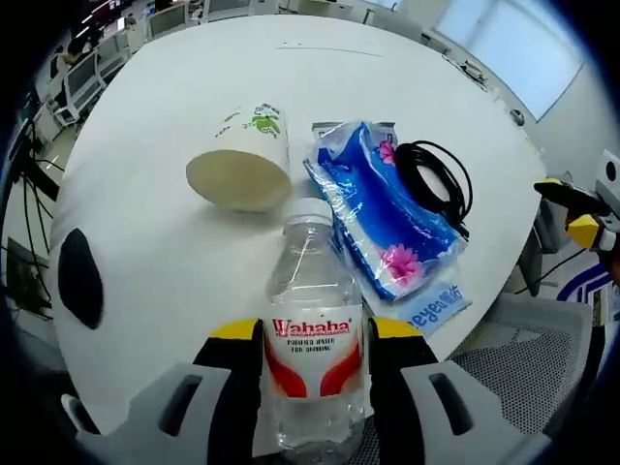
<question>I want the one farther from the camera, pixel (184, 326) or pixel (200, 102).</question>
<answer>pixel (200, 102)</answer>
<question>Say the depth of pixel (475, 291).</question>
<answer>173 mm</answer>
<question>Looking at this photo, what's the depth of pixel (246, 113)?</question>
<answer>122 mm</answer>
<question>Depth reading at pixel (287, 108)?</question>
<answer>216 mm</answer>
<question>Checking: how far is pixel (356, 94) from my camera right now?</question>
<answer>259 mm</answer>
